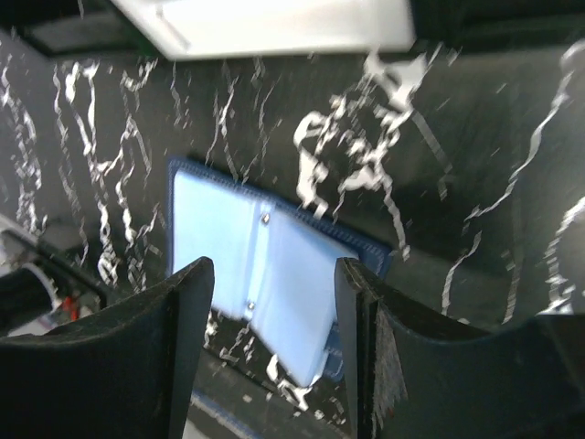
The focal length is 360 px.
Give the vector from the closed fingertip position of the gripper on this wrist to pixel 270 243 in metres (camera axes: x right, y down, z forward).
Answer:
(-0.006, -0.004, 0.073)

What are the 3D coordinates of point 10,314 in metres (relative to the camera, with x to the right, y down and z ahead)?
(-0.291, 0.094, 0.366)

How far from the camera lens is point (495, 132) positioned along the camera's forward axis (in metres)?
0.148

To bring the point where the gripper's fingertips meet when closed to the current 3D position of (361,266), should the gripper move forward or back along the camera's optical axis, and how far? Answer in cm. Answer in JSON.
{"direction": "back", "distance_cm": 2.2}

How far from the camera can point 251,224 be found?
225 millimetres

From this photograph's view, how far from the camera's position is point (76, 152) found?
1.016 ft

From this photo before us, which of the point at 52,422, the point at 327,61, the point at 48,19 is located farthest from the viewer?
the point at 48,19

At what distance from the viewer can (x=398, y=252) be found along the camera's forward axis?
7.44 inches

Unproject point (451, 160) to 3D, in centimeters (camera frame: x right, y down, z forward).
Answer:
(7.1, -2.8, 16.1)

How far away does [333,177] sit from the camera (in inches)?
7.62

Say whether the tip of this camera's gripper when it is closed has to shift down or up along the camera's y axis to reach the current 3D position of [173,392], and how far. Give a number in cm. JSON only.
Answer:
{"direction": "down", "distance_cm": 2.8}

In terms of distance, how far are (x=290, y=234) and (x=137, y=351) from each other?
0.142 metres

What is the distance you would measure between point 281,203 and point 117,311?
13.7 cm

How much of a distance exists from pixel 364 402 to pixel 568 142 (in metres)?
0.125

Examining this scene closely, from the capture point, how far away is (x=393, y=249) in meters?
0.190

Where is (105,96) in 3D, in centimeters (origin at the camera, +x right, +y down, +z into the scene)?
(-13.9, -9.4, 26.5)

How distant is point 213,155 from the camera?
0.231 m

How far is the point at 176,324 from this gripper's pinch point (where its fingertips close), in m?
0.059

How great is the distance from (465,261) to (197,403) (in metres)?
0.297

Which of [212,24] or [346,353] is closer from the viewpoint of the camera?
[346,353]

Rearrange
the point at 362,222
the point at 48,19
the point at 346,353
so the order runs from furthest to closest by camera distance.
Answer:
the point at 48,19, the point at 362,222, the point at 346,353

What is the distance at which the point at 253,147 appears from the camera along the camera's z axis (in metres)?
0.213

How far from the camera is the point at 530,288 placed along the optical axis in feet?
0.532

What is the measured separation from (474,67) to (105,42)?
0.601ft

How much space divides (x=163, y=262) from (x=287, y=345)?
0.437ft

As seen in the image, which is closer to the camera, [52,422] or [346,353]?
[52,422]

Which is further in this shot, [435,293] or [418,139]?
[435,293]
